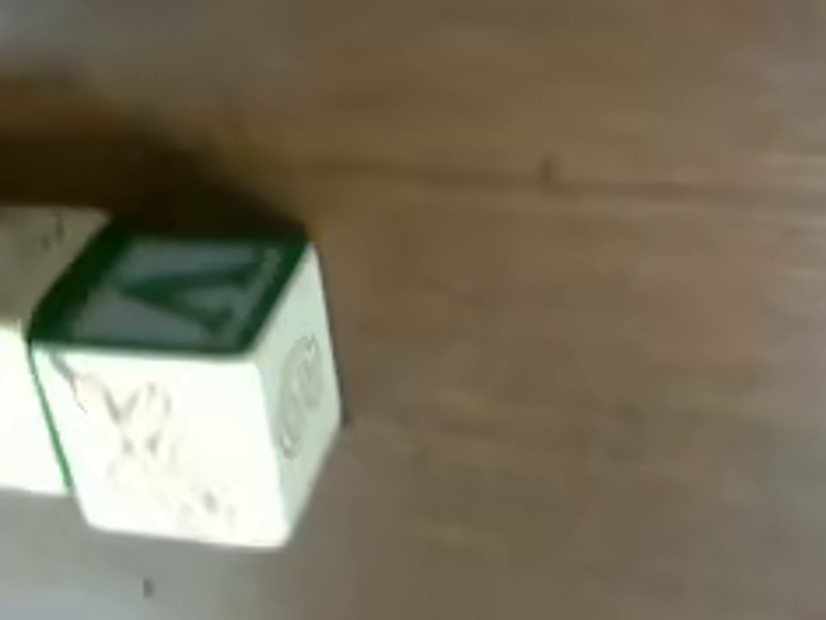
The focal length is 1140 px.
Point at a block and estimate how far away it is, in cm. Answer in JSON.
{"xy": [183, 355], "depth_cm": 13.5}
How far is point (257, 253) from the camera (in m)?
0.152
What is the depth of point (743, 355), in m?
0.146
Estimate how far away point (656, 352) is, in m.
0.149
